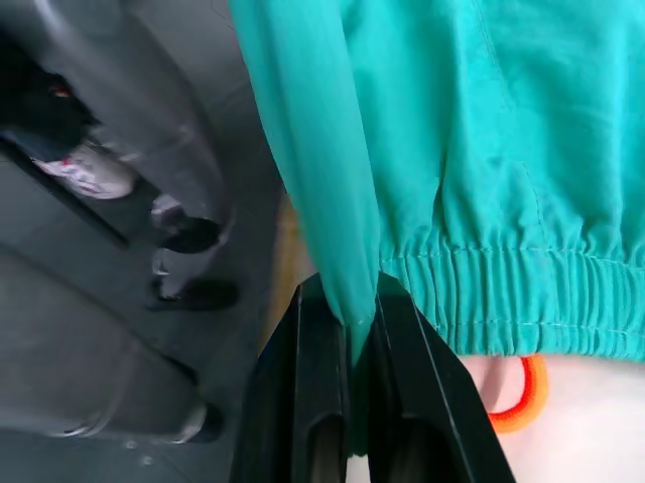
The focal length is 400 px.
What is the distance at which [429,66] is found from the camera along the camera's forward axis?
11.2cm

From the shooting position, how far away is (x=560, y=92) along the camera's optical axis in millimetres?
115

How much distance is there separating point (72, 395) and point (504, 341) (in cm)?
27.9

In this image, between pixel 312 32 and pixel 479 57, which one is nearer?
pixel 312 32

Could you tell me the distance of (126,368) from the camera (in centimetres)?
29.4

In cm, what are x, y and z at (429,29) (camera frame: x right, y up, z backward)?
(3.1, 6.1, -11.2)

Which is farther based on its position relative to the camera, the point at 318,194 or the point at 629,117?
the point at 629,117

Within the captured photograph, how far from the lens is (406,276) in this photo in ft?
0.339

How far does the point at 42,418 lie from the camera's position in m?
0.254

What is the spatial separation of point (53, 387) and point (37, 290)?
64 mm

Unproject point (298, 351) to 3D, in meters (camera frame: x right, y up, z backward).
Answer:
(-0.004, -0.018, -0.062)

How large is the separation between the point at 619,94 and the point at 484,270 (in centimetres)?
6.7

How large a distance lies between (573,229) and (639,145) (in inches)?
1.44

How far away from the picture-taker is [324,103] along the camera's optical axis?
0.063 meters

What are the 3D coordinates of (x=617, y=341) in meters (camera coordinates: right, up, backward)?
(0.080, -0.028, -0.105)

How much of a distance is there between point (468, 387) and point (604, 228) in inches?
3.05

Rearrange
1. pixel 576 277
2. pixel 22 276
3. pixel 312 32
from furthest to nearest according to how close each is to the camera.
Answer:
1. pixel 22 276
2. pixel 576 277
3. pixel 312 32

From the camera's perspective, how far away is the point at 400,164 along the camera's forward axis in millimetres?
108

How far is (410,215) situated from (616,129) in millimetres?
66

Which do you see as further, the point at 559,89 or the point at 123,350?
the point at 123,350

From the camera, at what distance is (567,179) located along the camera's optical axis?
114mm

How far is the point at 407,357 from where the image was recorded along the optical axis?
63mm

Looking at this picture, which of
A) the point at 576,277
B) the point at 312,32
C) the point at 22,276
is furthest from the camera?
the point at 22,276
